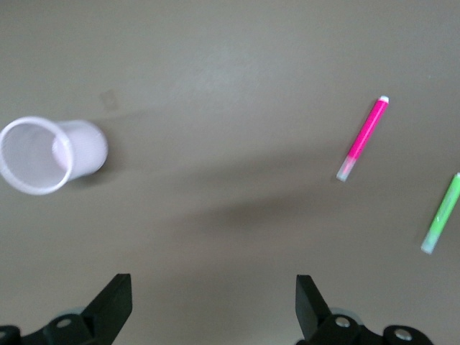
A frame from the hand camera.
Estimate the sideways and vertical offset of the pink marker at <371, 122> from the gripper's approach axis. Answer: Move 0.210 m right and 0.118 m up.
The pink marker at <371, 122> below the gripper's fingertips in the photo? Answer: No.
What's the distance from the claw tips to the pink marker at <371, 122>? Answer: Close to 0.345 m.
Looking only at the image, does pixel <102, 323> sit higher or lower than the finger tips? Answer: Pixel <102, 323> is lower in the image.
